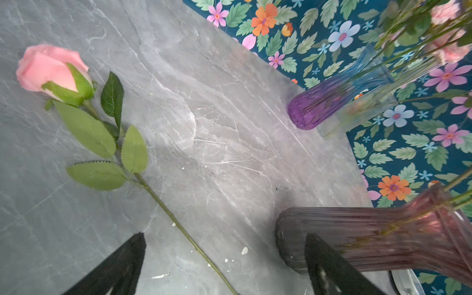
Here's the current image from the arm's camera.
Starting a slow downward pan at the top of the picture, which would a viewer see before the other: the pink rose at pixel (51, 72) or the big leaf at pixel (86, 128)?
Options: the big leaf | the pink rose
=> the pink rose
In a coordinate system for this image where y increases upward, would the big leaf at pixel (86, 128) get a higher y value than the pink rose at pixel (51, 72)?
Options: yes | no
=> no
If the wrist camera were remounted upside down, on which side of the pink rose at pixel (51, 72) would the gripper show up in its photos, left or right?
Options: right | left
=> left
